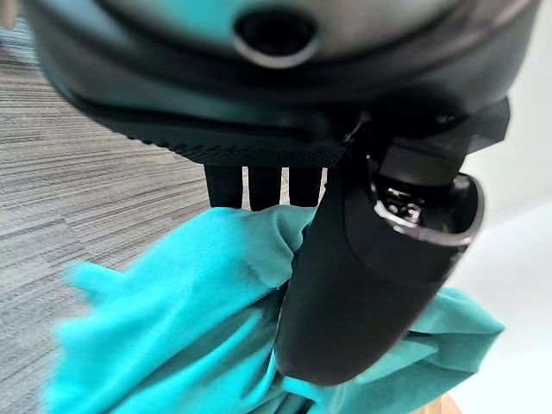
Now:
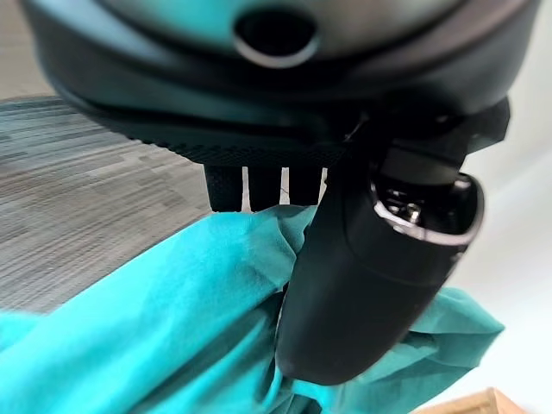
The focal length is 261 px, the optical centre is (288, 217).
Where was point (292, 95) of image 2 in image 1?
on the gripper
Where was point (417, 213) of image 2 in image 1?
on the gripper
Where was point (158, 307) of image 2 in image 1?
hidden
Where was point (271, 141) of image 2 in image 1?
on the gripper
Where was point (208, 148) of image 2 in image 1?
on the gripper
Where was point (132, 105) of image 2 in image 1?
on the gripper
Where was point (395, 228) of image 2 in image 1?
on the gripper
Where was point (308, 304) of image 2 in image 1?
on the gripper
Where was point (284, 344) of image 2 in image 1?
on the gripper
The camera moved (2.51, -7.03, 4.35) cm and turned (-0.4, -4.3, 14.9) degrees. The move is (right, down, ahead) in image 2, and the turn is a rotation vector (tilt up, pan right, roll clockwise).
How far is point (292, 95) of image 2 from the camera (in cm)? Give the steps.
Same point in image 1: it moves with the camera, so can't triangulate
Depth by eye ~ 4.9 cm
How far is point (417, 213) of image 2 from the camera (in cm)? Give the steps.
Same point in image 1: it moves with the camera, so can't triangulate
Depth by eye ~ 5.3 cm
